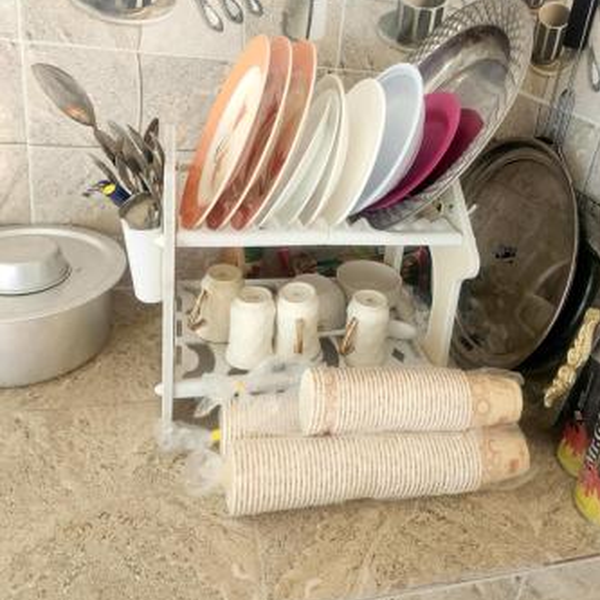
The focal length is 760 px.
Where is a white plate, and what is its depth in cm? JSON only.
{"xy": [309, 155], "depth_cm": 86.3}
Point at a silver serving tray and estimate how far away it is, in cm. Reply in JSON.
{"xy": [472, 78], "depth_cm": 100.6}
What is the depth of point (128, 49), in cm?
106.1
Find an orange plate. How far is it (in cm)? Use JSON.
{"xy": [226, 132], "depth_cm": 91.9}
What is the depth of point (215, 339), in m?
0.992
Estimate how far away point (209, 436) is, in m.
0.921
